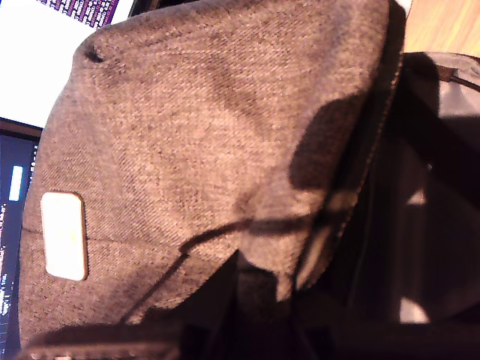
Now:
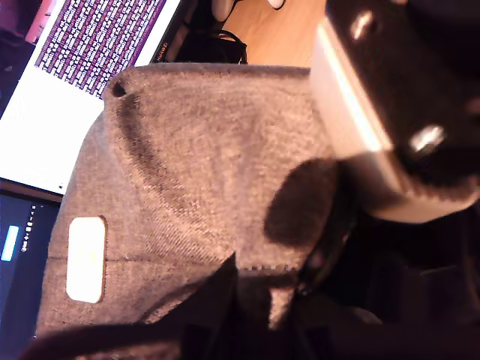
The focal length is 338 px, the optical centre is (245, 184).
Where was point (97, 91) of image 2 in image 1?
[87, 18]
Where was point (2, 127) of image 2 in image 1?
out of view
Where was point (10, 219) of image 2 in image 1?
[10, 159]
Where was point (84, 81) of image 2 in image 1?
[71, 6]
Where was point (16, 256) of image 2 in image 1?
[23, 196]
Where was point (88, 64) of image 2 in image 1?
out of view
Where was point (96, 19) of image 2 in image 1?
out of view
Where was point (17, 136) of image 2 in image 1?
[8, 72]
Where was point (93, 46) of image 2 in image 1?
out of view
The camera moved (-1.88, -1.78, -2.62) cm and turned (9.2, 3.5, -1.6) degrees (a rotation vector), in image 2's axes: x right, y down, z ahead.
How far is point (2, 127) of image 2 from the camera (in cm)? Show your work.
In image 1: out of view, so can't triangulate
Estimated depth ≈ 44.0 cm
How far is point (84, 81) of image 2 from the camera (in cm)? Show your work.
In image 1: (71, 6)
Lens distortion: small
Corrected for the turn = (71, 6) rotated by (-9.2, -3.5, 1.6) degrees = (61, 61)
Shift in x = 61 − 84 = -23 px
Pixels from centre = 61 − 245 = -184 px
Depth = (focal length × move right − pixels from centre × move ahead) / shift = (338 × (-1.88) − (-184) × (-2.62)) / (-23) = (-635.44 − 482.08) / (-23) = -1117.52 / (-23) = 48.6 cm
